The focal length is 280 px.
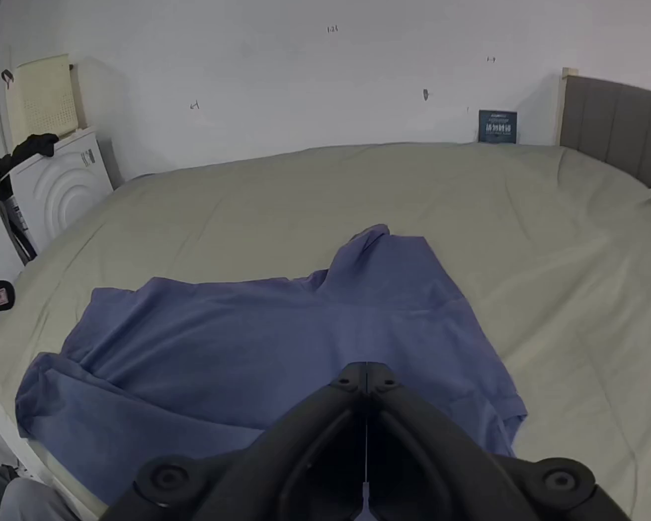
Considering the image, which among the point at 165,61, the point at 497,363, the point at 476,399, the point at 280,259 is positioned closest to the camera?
the point at 476,399

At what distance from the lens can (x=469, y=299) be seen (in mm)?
314

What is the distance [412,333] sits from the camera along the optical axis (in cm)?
28.8

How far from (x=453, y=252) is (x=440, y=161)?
1.451ft

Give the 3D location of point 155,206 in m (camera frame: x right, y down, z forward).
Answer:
(-0.525, -0.154, 0.766)

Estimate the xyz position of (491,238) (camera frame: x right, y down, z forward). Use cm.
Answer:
(26.3, -3.2, 39.7)

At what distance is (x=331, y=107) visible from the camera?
991 mm

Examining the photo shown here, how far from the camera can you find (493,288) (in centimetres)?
31.8

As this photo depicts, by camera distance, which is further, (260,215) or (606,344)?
(260,215)

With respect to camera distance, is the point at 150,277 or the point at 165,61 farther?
the point at 165,61

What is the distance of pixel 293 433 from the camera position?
6.6 cm

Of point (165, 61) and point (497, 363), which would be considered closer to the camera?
point (497, 363)

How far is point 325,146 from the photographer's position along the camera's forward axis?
1010 mm

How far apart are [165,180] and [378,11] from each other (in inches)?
40.94

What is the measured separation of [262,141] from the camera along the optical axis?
1110mm

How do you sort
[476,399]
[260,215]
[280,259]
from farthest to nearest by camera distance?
[260,215] > [280,259] > [476,399]

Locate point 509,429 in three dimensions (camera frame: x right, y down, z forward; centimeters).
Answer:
(14.7, 14.7, 17.6)

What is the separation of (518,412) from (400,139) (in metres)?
1.055

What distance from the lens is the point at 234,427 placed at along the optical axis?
9.06 inches

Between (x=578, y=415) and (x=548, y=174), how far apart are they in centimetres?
63.4

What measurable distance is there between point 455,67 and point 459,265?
0.910m

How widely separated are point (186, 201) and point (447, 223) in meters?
0.688

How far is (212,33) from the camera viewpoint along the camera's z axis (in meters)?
0.852
